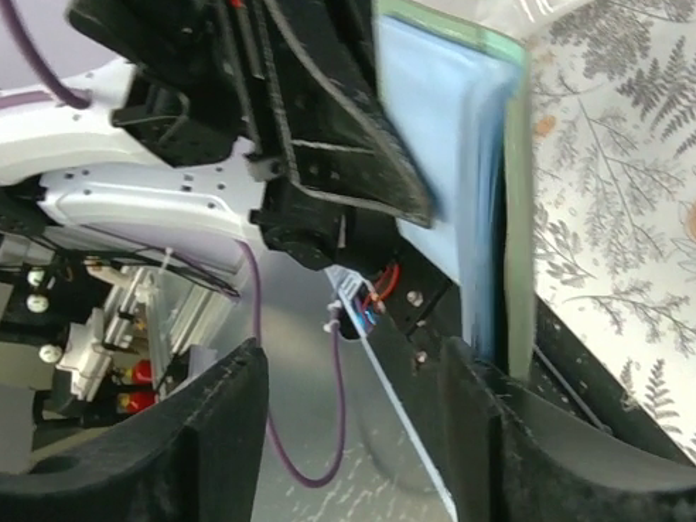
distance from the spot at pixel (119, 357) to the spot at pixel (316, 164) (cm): 127
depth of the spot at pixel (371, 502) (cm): 52
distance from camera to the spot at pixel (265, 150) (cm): 28
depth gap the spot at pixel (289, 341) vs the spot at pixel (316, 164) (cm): 46
